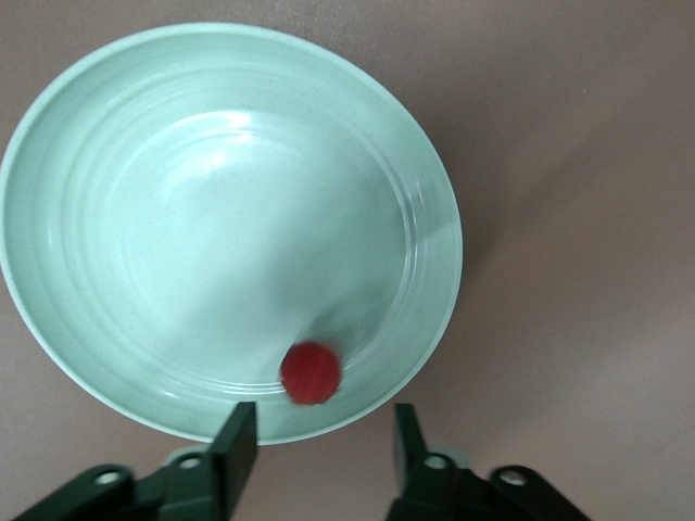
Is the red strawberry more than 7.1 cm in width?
no
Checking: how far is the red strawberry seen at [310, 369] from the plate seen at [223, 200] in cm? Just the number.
9.2
